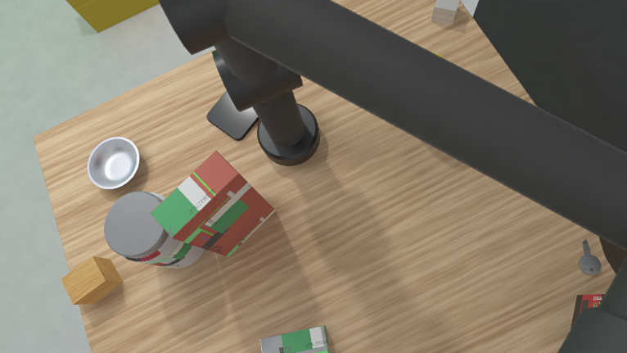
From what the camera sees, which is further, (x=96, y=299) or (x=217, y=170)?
(x=96, y=299)

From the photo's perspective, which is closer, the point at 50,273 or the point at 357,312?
the point at 357,312

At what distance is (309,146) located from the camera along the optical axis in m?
0.592

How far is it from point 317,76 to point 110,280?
457 mm

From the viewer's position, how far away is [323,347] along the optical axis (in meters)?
0.518

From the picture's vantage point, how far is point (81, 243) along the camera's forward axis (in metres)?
0.628

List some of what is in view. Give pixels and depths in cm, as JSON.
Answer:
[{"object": "block", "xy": [91, 281], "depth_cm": 56.4}, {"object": "key", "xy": [588, 260], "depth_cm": 53.3}]

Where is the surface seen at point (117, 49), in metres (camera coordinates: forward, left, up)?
(1.673, 0.773, 0.500)

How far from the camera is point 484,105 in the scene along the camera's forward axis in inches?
9.87

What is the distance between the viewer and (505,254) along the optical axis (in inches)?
21.69

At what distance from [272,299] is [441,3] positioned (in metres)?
0.495

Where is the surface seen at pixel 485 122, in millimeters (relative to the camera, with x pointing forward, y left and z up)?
(250, -102, 32)

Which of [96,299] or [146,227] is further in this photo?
[96,299]

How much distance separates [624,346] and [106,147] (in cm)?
66.2

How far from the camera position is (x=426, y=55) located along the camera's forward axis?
26.2 cm

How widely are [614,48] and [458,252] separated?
42.5cm

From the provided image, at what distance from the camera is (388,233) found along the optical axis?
0.577 meters

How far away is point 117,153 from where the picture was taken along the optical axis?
2.162ft
